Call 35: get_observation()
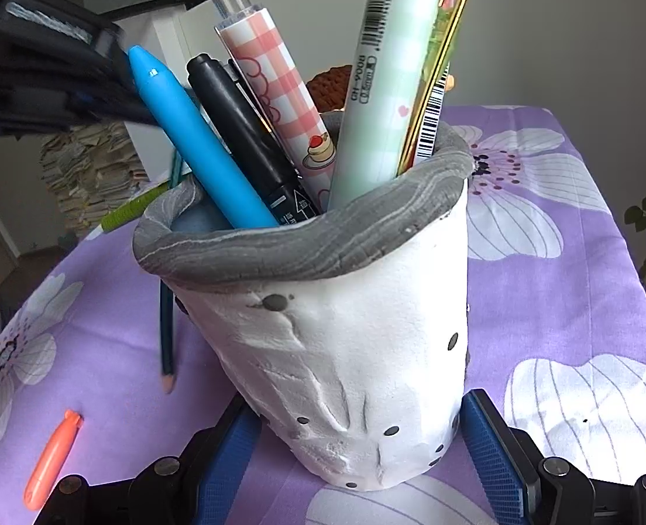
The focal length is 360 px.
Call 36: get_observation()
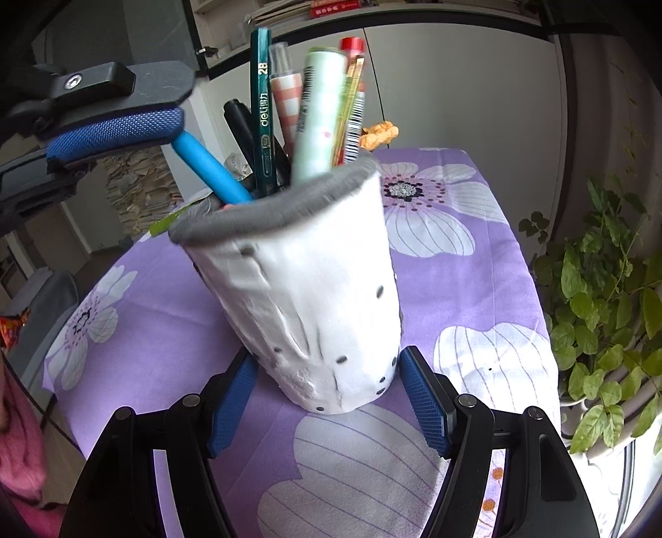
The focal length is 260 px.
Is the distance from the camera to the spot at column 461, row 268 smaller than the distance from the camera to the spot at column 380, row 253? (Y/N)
N
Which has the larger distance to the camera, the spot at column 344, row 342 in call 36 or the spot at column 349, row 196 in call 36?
The spot at column 344, row 342 in call 36
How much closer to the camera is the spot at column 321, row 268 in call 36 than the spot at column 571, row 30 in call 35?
36.0 centimeters
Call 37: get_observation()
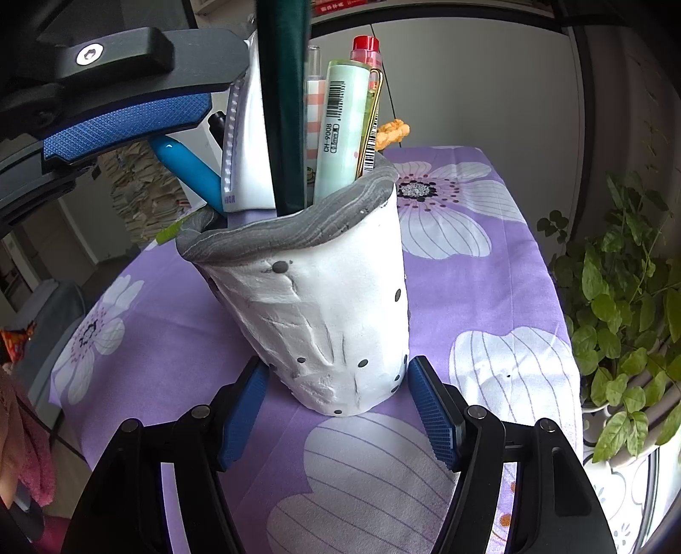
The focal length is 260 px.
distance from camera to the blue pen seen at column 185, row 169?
~6.9 centimeters
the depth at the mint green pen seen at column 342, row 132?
~5.3 centimeters
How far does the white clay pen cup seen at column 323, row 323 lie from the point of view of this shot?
~7.2 centimeters
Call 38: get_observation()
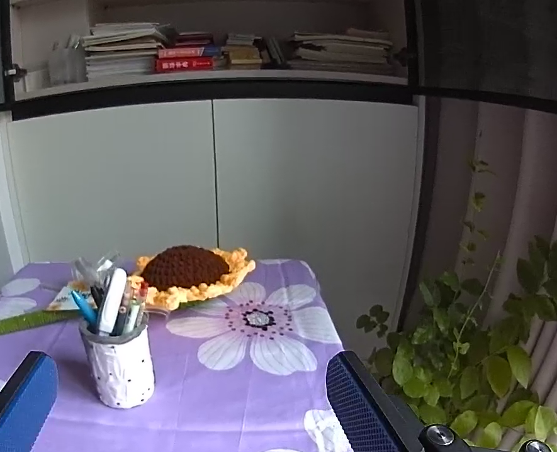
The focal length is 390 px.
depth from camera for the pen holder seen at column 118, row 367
~34.9 centimeters
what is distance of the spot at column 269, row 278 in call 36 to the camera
~5.7 centimeters
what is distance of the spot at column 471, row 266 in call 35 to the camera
~17.6 centimeters
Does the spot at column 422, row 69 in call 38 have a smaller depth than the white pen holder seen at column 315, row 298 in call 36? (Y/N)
N
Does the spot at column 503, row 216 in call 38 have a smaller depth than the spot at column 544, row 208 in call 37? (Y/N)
N
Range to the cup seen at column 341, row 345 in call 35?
~6.2 centimeters
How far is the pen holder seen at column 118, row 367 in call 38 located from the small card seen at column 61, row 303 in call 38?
~23.0 centimeters
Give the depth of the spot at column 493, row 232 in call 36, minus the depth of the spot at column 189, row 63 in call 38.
-63.8 centimeters
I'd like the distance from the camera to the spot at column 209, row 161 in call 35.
~8.0 centimeters
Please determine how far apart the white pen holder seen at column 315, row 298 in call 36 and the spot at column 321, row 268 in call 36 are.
~0.9 centimeters
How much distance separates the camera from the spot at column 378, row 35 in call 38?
~96.0 centimeters
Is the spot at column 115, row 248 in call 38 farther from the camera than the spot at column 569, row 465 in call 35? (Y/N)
Y
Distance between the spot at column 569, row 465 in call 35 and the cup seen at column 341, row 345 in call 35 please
~6.3 centimeters
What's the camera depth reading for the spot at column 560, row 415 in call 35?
~9.8 centimeters
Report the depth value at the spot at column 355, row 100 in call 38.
~91.0 centimeters
